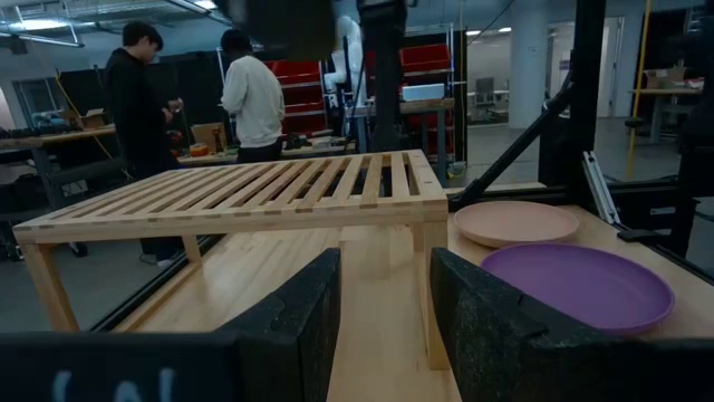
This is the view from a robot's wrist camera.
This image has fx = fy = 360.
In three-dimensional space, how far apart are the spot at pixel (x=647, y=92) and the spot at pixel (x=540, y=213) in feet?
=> Around 14.4 feet
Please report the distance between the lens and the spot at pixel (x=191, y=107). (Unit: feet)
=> Around 13.7 feet
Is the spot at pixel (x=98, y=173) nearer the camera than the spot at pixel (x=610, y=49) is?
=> Yes
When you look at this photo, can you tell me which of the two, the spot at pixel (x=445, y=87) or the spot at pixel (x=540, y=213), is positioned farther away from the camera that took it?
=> The spot at pixel (x=445, y=87)
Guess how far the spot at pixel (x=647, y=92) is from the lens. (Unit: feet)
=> Around 12.6 feet
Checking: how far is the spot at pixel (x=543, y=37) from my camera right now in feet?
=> Around 14.5 feet
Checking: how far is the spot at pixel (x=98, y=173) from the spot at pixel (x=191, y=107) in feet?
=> Around 4.3 feet
